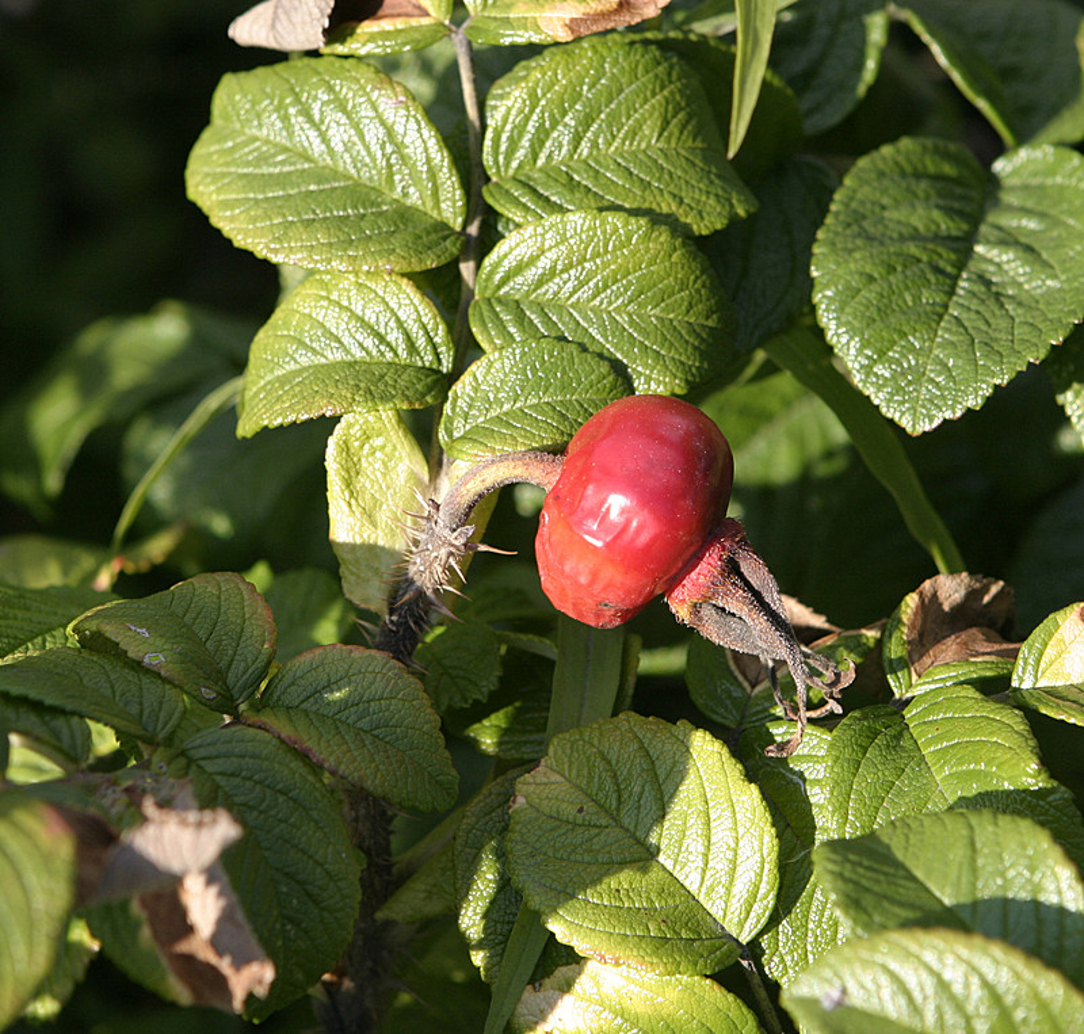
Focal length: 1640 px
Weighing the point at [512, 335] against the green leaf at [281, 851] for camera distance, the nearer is the green leaf at [281, 851].
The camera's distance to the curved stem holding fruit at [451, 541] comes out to 0.179m.
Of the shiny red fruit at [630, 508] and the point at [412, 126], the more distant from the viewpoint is the point at [412, 126].
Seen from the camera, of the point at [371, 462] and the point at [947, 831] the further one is the point at [371, 462].
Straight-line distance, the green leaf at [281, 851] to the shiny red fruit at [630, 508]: 0.048m.
